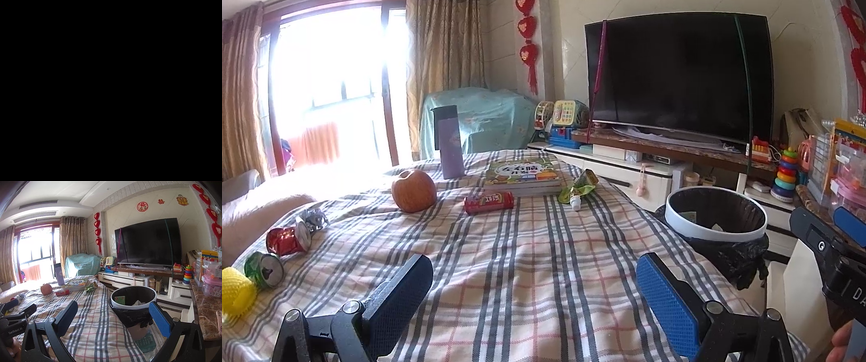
[INFO] depth at the green carton near (120, 300): 38.5 cm.
[INFO] estimated 3D distance, the green carton near (120, 300) to the spot at (140, 338): 24.3 cm.
[INFO] lens-to-spot at (61, 305) distance: 33.0 cm.
[INFO] d_depth(the spot at (170, 232), the spot at (140, 338)): 50.4 cm.
[INFO] the spot at (87, 220) range from camera: 260.4 cm.
